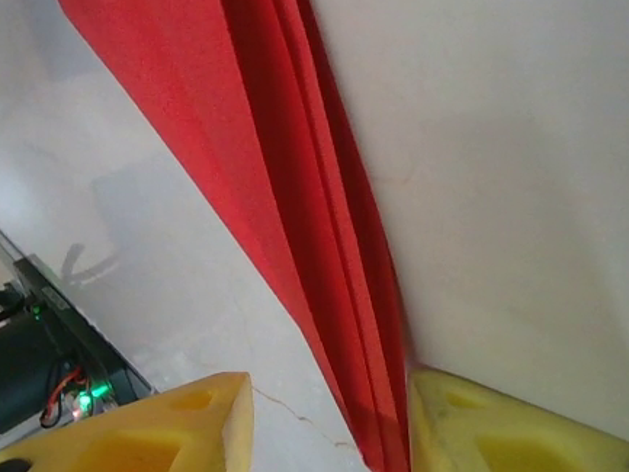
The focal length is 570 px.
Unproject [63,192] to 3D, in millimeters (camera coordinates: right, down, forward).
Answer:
(-108, -19, 245)

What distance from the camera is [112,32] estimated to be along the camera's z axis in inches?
4.94

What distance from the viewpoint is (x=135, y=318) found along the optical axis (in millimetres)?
244

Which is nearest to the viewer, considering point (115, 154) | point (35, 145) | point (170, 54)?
point (170, 54)

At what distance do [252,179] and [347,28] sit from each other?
0.104 ft

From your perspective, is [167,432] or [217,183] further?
[217,183]

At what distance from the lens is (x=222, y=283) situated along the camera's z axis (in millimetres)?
148

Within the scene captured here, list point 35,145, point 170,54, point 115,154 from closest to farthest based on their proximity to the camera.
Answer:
point 170,54, point 115,154, point 35,145

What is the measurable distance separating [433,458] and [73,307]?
34.2 cm

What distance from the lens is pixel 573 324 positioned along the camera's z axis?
0.218ft

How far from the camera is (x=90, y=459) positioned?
70 millimetres

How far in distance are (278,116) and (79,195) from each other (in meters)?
0.167

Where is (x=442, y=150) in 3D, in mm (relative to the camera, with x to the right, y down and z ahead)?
(16, -11, 69)

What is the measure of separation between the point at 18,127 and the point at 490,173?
25.7 cm

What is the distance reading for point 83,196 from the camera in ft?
0.727

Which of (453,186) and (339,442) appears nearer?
(453,186)

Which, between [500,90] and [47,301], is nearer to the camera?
[500,90]

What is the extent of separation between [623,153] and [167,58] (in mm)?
86

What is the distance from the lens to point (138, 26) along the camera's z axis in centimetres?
11.4

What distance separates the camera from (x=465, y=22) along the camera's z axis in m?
0.058

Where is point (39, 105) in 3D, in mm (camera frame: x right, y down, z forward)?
(-104, -49, 213)

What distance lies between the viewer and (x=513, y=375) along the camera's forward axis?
78 millimetres

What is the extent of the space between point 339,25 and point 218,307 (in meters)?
0.101
